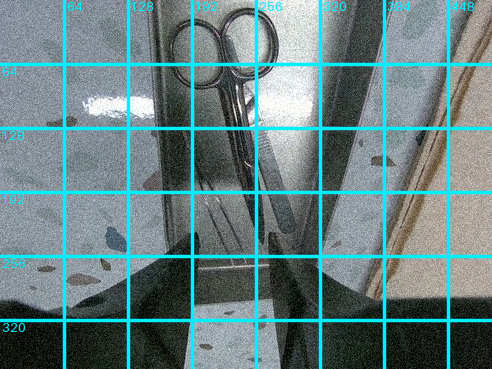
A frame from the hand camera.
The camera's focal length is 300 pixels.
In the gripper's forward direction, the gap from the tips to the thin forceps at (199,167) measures 38 mm.
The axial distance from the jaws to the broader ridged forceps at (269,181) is 40 mm.
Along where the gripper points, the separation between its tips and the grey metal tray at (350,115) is 43 mm.
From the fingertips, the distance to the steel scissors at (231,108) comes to 64 mm.
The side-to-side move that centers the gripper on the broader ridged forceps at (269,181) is 19 mm to the right.
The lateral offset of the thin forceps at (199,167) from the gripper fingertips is 20 mm to the left.
